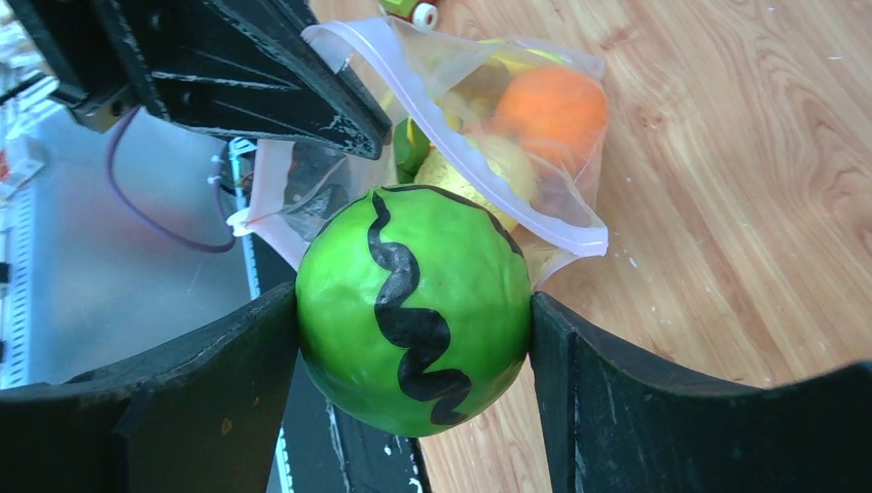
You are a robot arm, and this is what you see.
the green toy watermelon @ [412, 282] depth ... 115 mm.
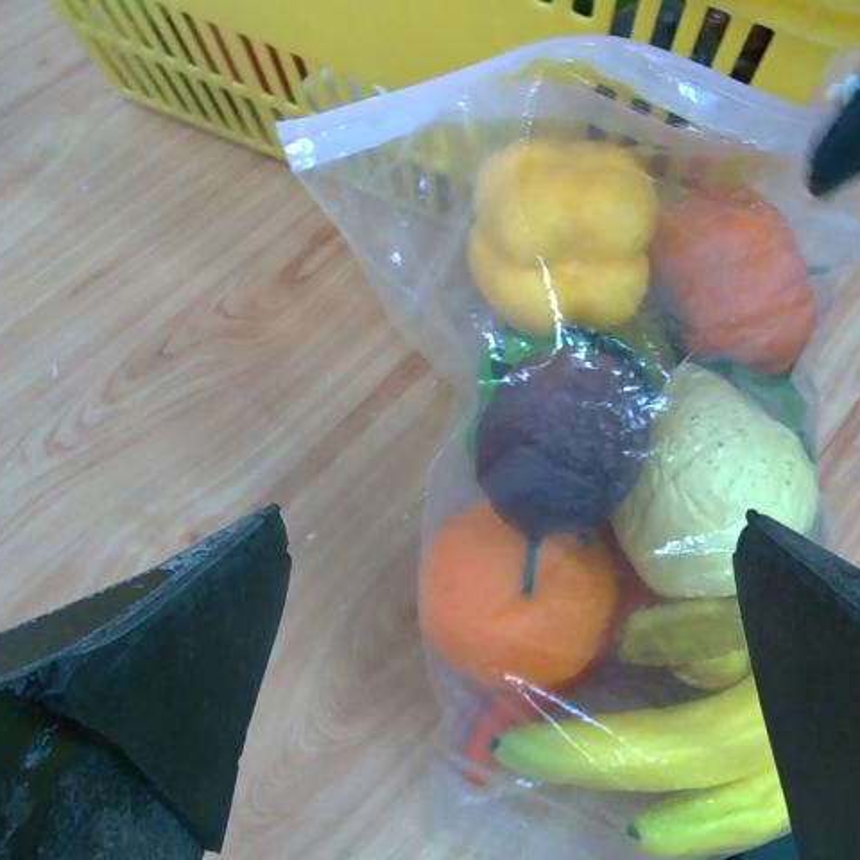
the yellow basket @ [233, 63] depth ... 399 mm.
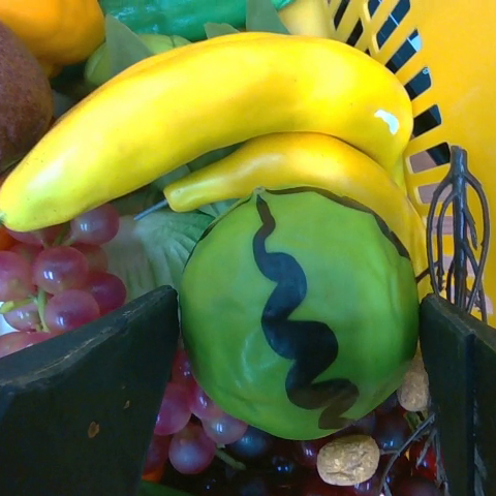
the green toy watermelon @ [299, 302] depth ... 115 mm.
